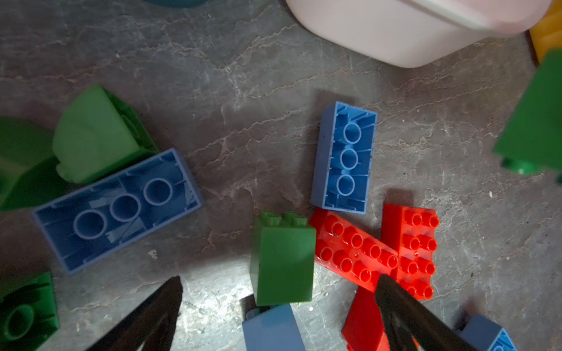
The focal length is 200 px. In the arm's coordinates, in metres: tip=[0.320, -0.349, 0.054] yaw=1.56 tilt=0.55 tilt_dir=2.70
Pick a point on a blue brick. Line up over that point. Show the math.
Blue brick: at (104, 216)
Going straight down, the gripper lands at: (271, 276)
Error right in the picture: about -0.080 m
Error up in the picture: about 0.031 m
Picture right, in the arm's axes = (cos(yaw), sin(yaw)) = (cos(1.56), sin(1.56)) = (0.011, 1.000)
Picture up, in the arm's axes = (-sin(yaw), cos(yaw)) = (-1.000, 0.011)
Move = error right * picture right + error up * picture up = -0.080 * (0.011, 1.000) + 0.031 * (-1.000, 0.011) = (-0.032, -0.080) m
Target = tip + move = (0.320, -0.349) + (-0.032, -0.080) = (0.288, -0.429) m
Length of the move = sqrt((-0.032)^2 + (-0.080)^2) = 0.086 m
Lined up to begin with (within 0.02 m)? 0.086 >= 0.02, so no
